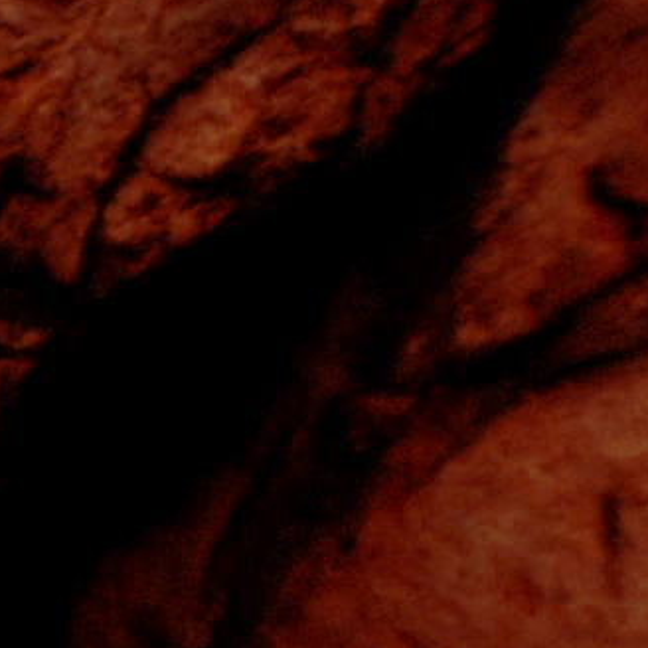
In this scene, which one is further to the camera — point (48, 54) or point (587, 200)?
point (48, 54)

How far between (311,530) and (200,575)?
1.20 metres

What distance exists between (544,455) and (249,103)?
2920mm

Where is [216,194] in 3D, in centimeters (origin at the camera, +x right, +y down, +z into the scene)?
(-71, -82, 430)

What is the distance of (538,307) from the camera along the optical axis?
3836 millimetres

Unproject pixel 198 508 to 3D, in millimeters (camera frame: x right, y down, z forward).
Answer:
(-1036, 1546, 5049)

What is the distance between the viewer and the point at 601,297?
3.63 m

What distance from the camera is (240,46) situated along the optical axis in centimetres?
463

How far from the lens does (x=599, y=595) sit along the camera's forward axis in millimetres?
3093

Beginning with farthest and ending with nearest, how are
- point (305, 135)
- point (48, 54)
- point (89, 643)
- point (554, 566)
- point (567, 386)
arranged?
1. point (89, 643)
2. point (48, 54)
3. point (305, 135)
4. point (567, 386)
5. point (554, 566)

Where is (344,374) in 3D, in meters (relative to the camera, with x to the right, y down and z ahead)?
(0.15, 0.39, 4.55)

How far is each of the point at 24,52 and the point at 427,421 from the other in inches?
156

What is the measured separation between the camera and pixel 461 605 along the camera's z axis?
3.48 meters

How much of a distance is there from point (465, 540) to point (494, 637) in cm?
54

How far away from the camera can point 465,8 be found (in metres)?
4.11

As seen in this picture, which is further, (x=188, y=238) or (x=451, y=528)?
(x=188, y=238)

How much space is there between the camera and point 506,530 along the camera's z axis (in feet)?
11.4

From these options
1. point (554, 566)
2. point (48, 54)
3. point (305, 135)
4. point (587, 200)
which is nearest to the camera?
point (554, 566)

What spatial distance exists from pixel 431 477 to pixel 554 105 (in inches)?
96.4

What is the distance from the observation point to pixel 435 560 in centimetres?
367

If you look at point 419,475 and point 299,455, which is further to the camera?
point 299,455

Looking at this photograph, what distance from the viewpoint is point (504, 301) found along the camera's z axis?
3.98 meters

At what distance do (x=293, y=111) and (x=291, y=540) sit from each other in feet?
9.44
